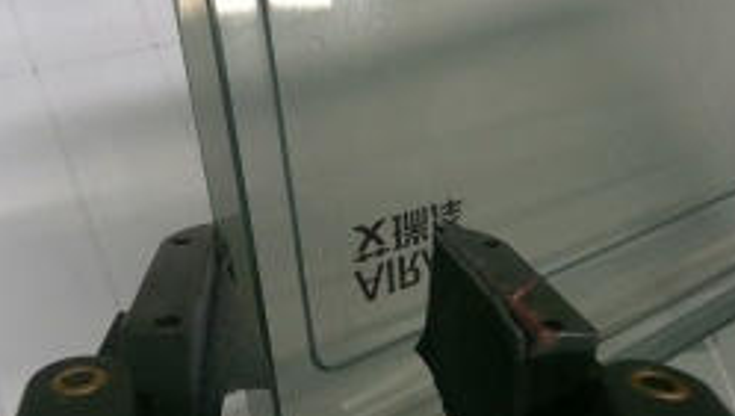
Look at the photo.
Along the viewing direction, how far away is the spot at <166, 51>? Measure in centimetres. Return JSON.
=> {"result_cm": 16.1}
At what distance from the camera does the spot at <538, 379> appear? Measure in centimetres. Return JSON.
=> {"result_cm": 7.6}
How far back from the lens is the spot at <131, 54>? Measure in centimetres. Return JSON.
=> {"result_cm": 15.6}
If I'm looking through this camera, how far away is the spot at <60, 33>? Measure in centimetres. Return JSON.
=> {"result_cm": 14.9}
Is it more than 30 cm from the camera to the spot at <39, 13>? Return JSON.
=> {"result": false}
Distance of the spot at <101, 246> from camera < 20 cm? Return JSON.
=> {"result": true}
